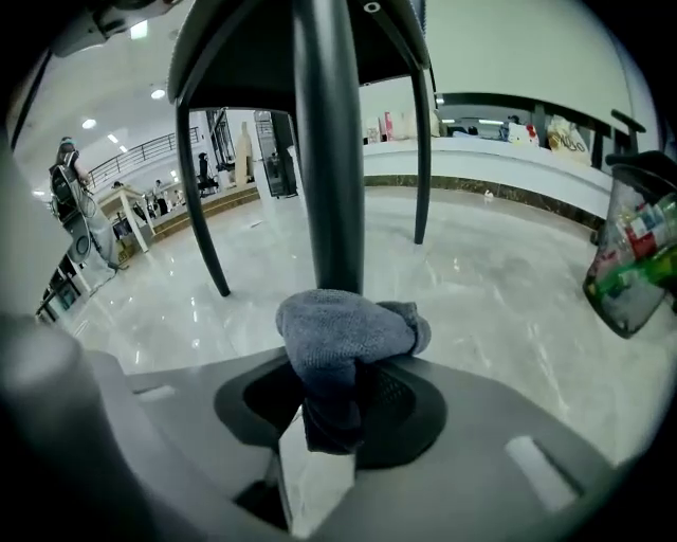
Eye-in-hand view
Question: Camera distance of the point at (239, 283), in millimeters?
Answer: 351 mm

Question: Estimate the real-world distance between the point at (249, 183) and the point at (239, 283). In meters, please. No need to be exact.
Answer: 3.07 m

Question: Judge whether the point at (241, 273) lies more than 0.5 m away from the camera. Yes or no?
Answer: no

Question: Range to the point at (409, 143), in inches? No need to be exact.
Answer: 40 in

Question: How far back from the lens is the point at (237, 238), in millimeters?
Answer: 660 mm

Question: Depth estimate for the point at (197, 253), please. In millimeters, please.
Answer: 610 mm

